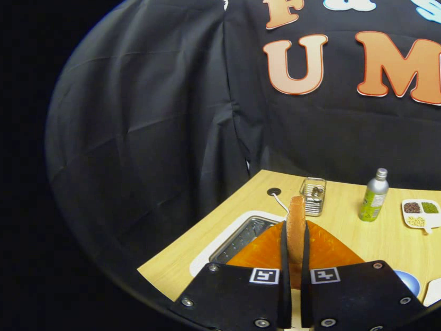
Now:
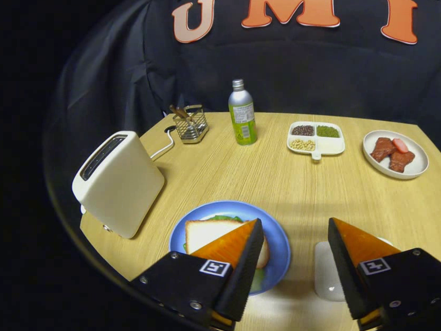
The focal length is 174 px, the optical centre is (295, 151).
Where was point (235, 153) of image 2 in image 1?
[362, 229]
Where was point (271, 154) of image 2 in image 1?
[393, 230]
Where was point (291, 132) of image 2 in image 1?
[404, 210]
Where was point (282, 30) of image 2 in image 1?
[395, 103]
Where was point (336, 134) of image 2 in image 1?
[436, 209]
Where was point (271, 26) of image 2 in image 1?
[386, 98]
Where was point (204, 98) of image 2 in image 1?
[298, 159]
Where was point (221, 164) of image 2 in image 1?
[353, 243]
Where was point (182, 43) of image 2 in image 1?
[281, 93]
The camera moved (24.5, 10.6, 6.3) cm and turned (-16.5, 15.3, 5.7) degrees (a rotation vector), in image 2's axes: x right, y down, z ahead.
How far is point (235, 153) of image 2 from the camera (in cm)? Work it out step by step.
In image 1: (362, 229)
Lens distortion: too large to triangulate
Depth by eye ≈ 44.2 cm
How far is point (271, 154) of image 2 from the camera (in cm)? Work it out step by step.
In image 1: (393, 230)
Lens distortion: too large to triangulate
Depth by eye ≈ 44.5 cm
